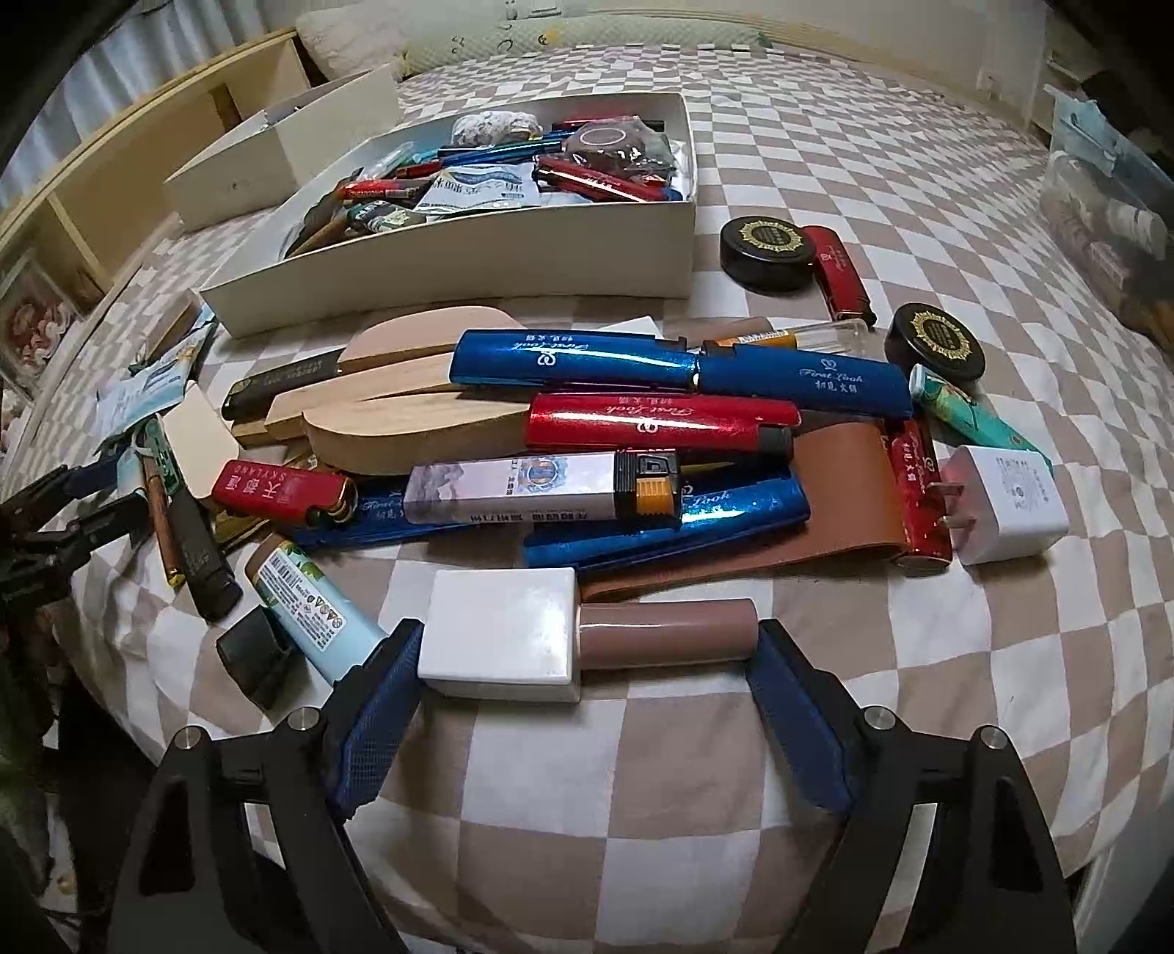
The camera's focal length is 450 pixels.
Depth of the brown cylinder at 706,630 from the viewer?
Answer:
10 cm.
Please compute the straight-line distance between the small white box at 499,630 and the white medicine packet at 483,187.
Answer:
23 cm.
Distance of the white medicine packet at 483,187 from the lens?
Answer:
20 cm.
